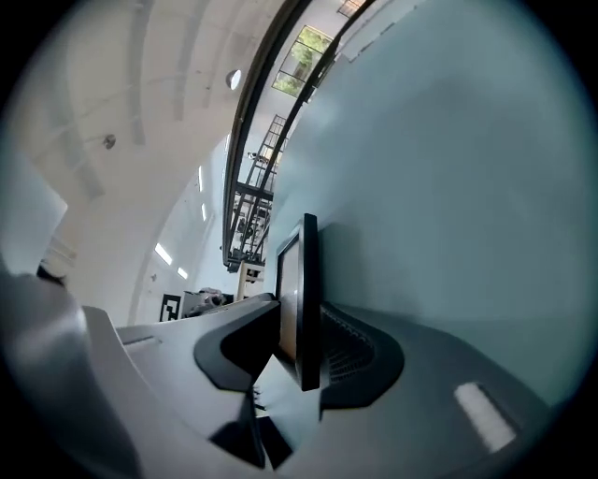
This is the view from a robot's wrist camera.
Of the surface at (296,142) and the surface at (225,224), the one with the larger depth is the surface at (225,224).
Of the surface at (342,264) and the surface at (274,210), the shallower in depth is the surface at (342,264).
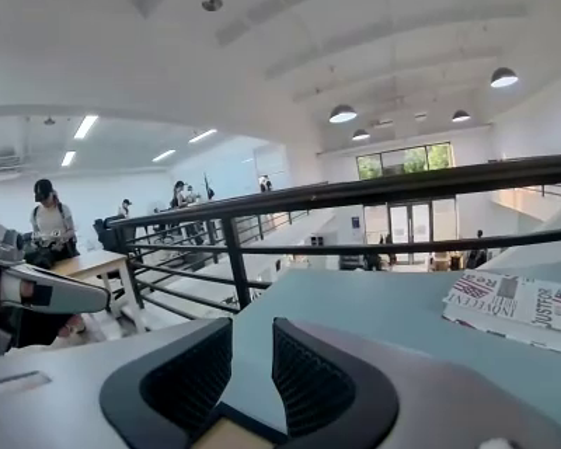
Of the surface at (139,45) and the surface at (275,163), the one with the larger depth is the surface at (275,163).
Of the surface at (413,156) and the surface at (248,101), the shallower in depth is the surface at (248,101).
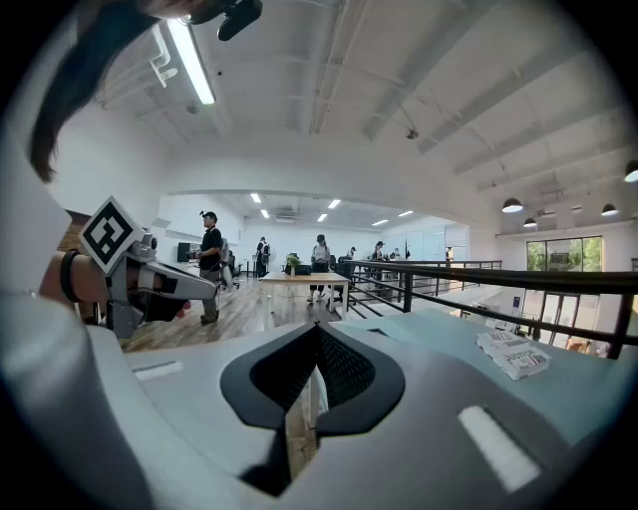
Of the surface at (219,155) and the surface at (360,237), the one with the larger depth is the surface at (360,237).
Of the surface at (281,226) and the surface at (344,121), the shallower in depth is the surface at (344,121).
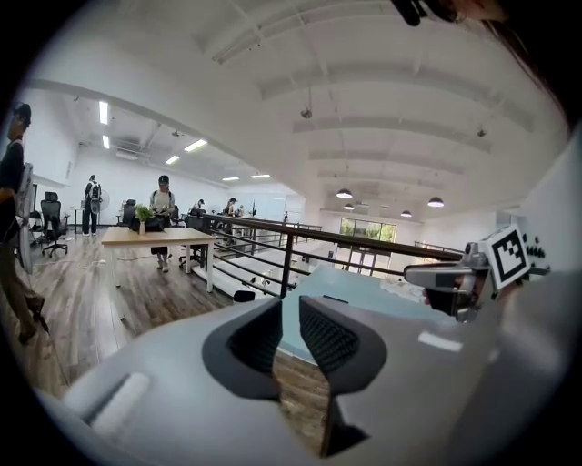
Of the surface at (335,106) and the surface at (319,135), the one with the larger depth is the surface at (319,135).
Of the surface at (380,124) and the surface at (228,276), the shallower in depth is the surface at (228,276).
